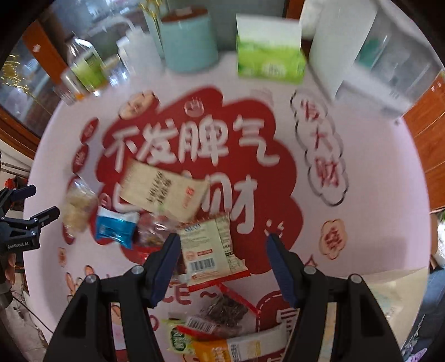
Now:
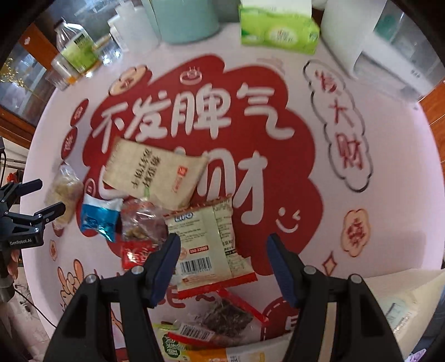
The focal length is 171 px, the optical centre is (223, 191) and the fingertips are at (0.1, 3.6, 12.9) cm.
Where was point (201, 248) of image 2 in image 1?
[206, 251]
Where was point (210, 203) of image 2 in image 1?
[212, 217]
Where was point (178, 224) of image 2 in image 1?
[188, 233]
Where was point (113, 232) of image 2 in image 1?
[130, 240]
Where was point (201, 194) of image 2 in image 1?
[205, 210]
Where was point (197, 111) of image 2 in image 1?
[200, 140]
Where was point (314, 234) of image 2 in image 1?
[296, 241]
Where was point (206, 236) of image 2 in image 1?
[210, 242]
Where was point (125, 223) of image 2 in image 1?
[142, 232]
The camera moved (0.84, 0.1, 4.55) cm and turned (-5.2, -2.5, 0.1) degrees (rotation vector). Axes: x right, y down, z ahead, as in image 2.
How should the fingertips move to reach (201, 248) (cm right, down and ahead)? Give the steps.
In image 1: (206, 251)
Lens distortion: small
Corrected for the turn = (206, 251) rotated by (5.2, 2.5, -0.1) degrees = (214, 234)
Parallax in y = 234 - 248 = -14 px
Pixels from centre = 234 - 191 = 43 px
Depth = (focal length * move down - pixels from centre * move ahead) / parallax = (171 * 0.1 - 43 * 4.55) / (-14) = (17.1 - 195.65) / (-14) = -178.55 / (-14) = 12.8 cm
Right of the camera: about -1.7 cm
Down from the camera: about 4.5 cm
Offset = (right, down, depth) - fingertips = (-1.7, 4.5, 12.8) - (0.1, 3.6, 12.9) = (-1.8, 0.9, -0.1) cm
Would closing now pinch that exact spot? yes
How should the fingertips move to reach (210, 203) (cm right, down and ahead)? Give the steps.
In image 1: (212, 217)
Lens distortion: too large to triangulate
Depth: about 15.3 cm
Right of the camera = (x - centre x) * depth / focal length = (210 - 223) * 15.3 / 171 = -1.2 cm
Down from the camera = (y - centre y) * depth / focal length = (203 - 191) * 15.3 / 171 = 1.1 cm
Offset = (right, down, depth) - fingertips = (-1.2, 1.1, 15.3) - (0.1, 3.6, 12.9) = (-1.3, -2.5, 2.4) cm
Would closing now pinch that exact spot? no
